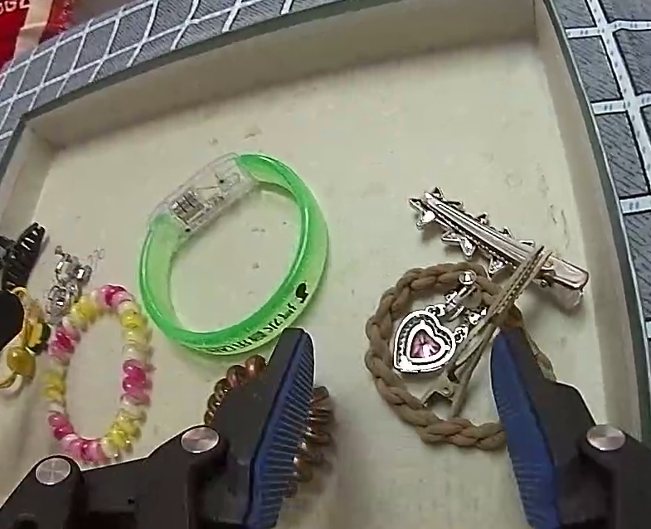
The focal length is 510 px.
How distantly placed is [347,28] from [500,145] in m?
0.08

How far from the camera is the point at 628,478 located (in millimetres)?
64

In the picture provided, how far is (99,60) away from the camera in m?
0.33

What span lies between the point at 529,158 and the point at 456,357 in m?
0.07

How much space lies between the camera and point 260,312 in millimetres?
160

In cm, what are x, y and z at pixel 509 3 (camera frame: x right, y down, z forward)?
(6.9, -10.1, 17.0)

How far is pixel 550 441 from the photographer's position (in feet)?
0.25

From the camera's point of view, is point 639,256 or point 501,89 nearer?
point 639,256

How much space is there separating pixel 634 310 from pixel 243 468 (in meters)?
0.09

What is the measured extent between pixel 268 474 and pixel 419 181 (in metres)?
0.12

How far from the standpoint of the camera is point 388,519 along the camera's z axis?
0.13 metres

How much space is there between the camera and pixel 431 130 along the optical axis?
18.3 cm

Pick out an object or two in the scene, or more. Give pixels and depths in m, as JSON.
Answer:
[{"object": "slim clip", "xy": [496, 243], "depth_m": 0.148}, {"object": "heart pendant", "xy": [424, 342], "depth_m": 0.147}]

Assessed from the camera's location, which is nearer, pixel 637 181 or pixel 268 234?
pixel 637 181

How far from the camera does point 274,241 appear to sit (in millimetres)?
188

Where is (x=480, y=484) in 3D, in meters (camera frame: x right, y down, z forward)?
(0.041, 0.063, 0.129)

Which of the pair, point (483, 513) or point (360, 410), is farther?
point (360, 410)

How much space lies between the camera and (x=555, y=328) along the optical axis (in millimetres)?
138
